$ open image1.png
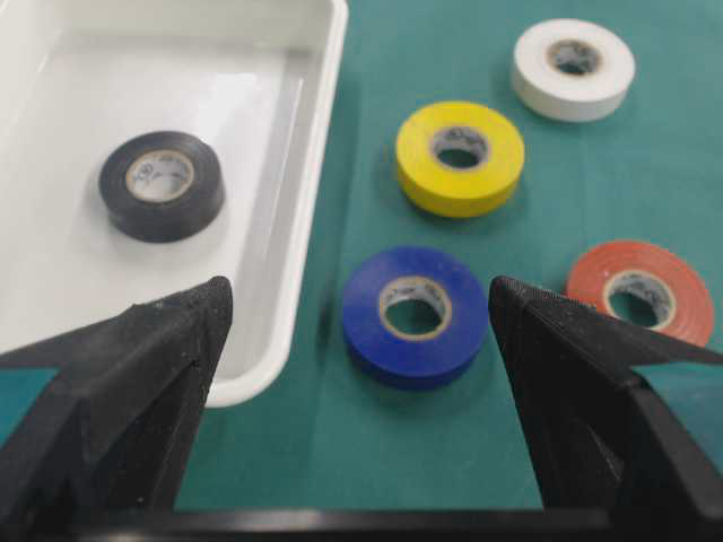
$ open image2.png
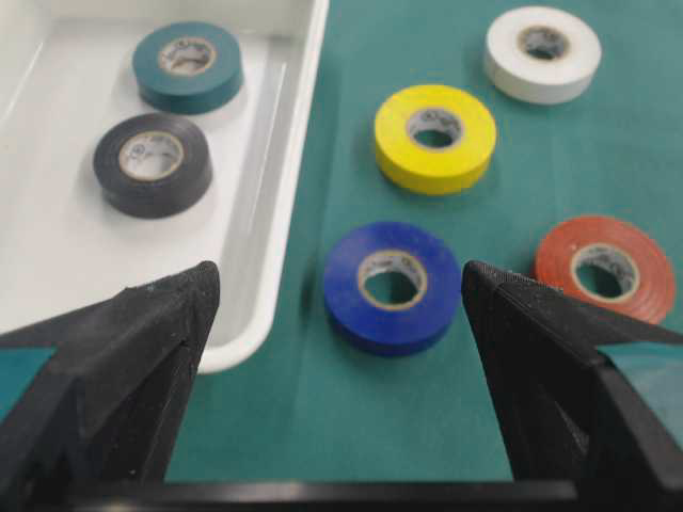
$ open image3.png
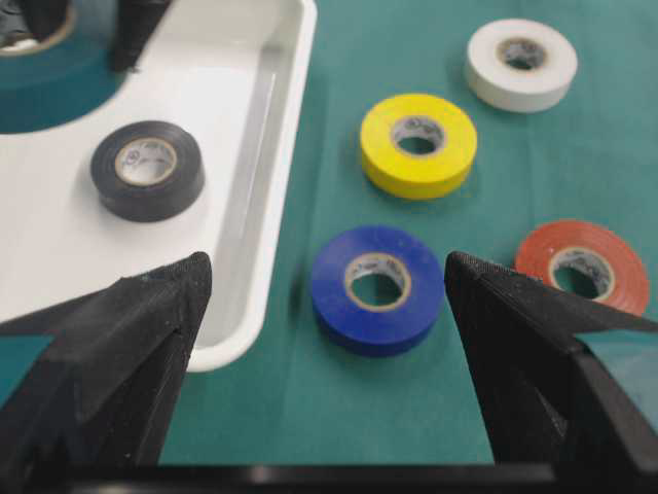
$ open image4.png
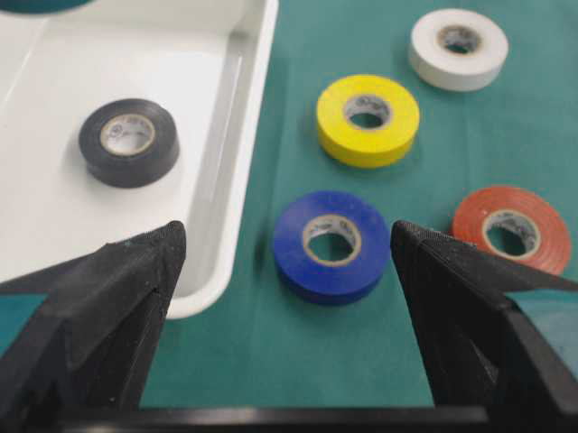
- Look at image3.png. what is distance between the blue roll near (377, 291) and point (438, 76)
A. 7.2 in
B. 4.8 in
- A. 7.2 in
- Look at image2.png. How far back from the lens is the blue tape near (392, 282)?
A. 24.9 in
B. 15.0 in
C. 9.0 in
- B. 15.0 in
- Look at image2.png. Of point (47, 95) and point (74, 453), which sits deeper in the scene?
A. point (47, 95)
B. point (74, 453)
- A. point (47, 95)
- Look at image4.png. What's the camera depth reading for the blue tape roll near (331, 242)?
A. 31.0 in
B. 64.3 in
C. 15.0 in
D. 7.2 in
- C. 15.0 in
